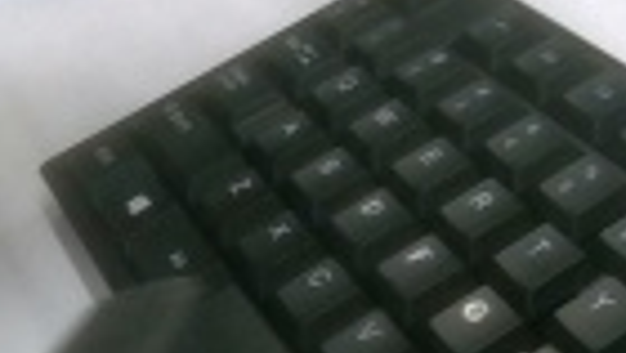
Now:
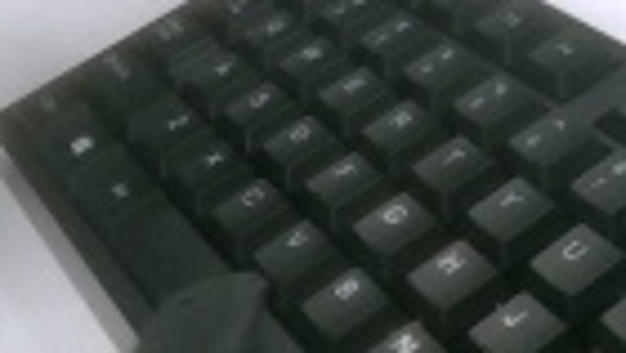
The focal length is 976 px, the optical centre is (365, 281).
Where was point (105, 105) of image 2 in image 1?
[163, 160]
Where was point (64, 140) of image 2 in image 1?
[120, 197]
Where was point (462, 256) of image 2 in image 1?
out of view
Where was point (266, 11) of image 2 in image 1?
[336, 65]
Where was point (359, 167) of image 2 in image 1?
[436, 253]
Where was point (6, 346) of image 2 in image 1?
out of view
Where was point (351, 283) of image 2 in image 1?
out of view
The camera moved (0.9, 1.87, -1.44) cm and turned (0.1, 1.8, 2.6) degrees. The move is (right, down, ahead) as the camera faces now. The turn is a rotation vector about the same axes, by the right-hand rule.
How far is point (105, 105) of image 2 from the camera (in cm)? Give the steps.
Match in image 1: (163, 160)
Lens distortion: small
Corrected for the turn = (163, 160) rotated by (-0.1, -1.8, -2.6) degrees = (126, 171)
Shift in y = 171 - 105 = 66 px
Pixels from centre = 171 - 281 = -110 px
Depth = (focal length * move down - pixels from centre * move ahead) / shift = (976 * 1.87 - (-110) * (-1.44)) / 66 = (1825.12 - 158.4) / 66 = 1666.72 / 66 = 25.3 cm
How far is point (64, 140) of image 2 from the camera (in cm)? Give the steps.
Match in image 1: (120, 197)
Lens distortion: small
Corrected for the turn = (120, 197) rotated by (-0.1, -1.8, -2.6) degrees = (84, 210)
Shift in y = 210 - 140 = 70 px
Pixels from centre = 210 - 281 = -71 px
Depth = (focal length * move down - pixels from centre * move ahead) / shift = (976 * 1.87 - (-71) * (-1.44)) / 70 = (1825.12 - 102.24) / 70 = 1722.88 / 70 = 24.6 cm
